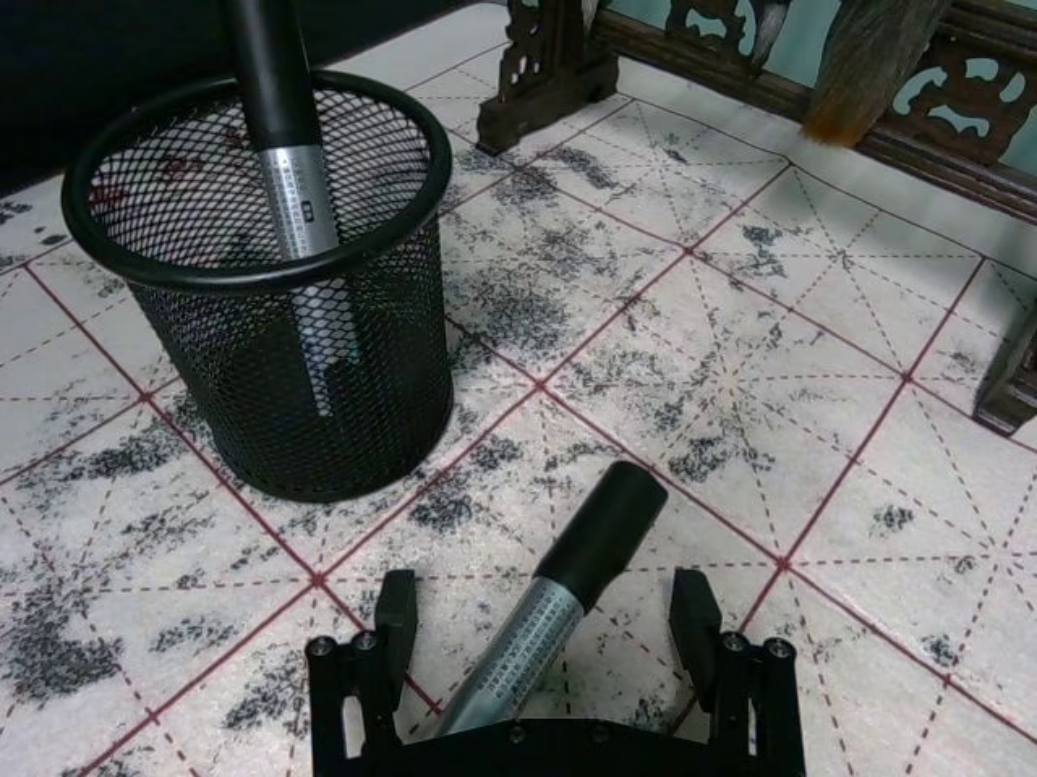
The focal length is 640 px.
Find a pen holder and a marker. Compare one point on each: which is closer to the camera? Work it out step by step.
Pen holder: pixel (292, 347), depth ≈ 14.9 cm
Marker: pixel (559, 590), depth ≈ 17.1 cm
Comparison: 14.9 < 17.1
Answer: pen holder
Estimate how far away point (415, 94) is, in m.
0.357
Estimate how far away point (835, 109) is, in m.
0.224
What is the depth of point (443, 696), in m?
0.168
